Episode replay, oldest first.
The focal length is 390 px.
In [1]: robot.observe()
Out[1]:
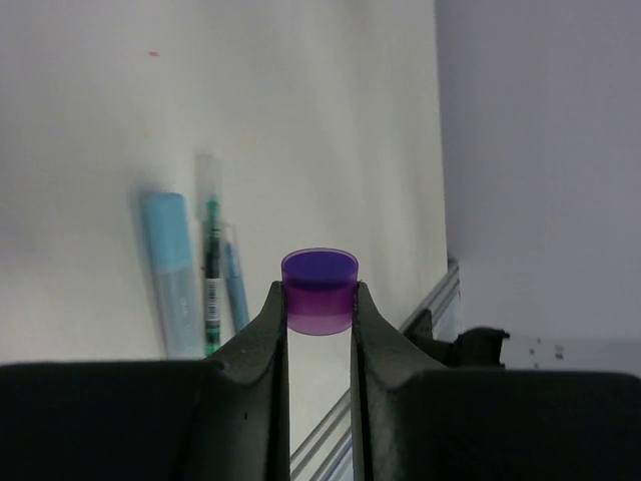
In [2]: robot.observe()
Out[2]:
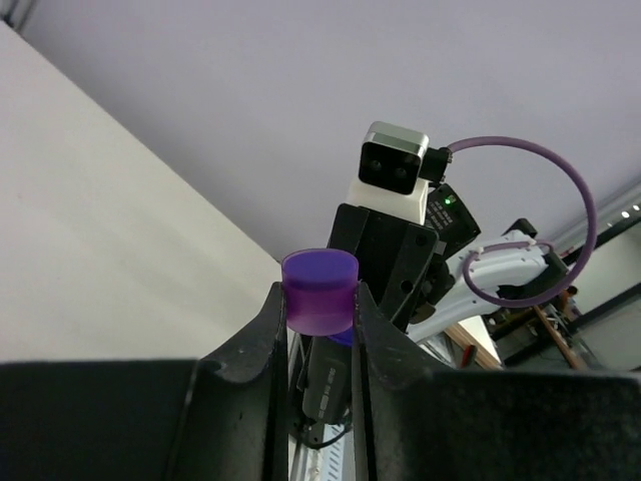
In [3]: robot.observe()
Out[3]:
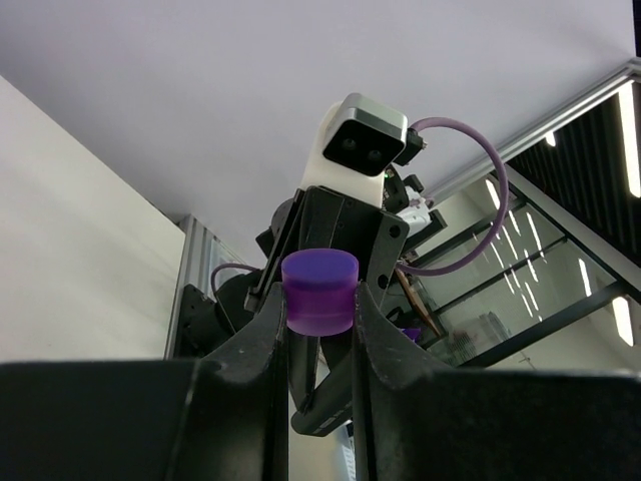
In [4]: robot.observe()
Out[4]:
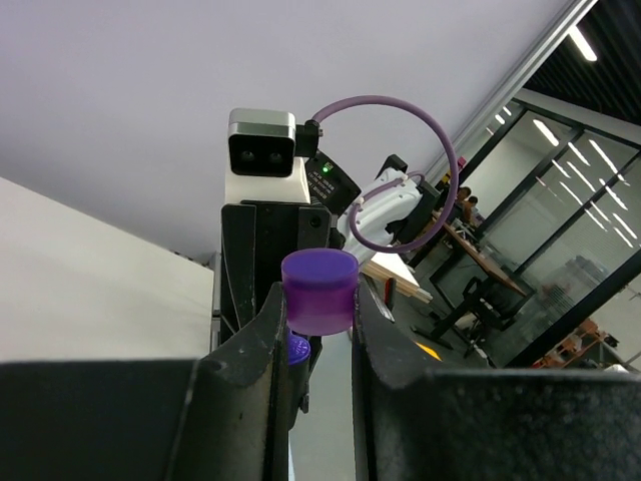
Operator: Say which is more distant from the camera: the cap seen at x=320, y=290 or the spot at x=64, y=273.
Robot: the spot at x=64, y=273
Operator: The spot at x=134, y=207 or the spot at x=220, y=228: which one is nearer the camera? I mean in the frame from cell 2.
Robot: the spot at x=134, y=207
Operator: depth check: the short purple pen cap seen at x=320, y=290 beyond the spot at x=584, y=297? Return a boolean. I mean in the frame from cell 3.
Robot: false
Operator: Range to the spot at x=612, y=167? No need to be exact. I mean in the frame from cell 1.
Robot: about 0.63 m
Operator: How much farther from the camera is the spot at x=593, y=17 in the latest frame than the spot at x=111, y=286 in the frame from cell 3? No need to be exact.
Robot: 2.49 m
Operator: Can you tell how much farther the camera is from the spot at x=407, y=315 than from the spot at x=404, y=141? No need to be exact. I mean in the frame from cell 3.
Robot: about 3.82 m
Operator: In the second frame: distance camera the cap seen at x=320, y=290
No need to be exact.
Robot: about 0.12 m
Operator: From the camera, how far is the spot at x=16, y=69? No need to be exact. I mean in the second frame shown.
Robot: about 0.60 m
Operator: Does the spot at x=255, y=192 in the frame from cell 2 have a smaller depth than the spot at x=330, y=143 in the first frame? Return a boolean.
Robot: false
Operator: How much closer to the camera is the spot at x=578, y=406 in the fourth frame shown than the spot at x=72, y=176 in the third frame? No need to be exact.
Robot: 0.53 m
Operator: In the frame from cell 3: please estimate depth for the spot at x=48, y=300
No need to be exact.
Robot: about 0.42 m
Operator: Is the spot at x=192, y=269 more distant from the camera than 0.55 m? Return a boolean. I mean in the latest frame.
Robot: true
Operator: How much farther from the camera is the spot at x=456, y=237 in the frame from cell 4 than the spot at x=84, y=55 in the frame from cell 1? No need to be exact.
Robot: 3.48 m
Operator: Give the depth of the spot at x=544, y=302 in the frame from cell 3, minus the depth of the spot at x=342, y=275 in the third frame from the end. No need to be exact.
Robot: 4.14 m
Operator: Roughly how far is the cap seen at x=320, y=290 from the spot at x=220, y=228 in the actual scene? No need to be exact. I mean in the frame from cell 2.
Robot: about 0.64 m
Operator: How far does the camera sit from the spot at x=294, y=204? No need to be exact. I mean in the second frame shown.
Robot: about 0.82 m
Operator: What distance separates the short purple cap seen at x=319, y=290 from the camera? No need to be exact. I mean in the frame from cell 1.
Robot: about 0.13 m
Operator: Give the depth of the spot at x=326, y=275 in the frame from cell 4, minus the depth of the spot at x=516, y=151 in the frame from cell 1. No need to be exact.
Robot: -0.58 m
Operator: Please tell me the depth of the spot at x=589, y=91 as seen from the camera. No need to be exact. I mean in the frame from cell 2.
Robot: about 0.68 m
